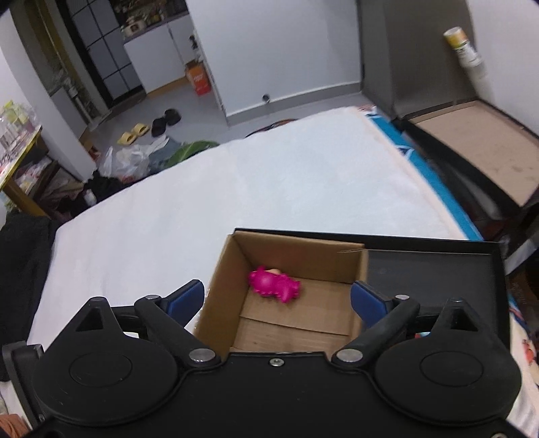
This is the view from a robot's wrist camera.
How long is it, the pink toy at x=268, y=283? 2.5 in.
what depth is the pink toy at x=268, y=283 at The camera is 11.4 in from the pink toy at x=268, y=283.
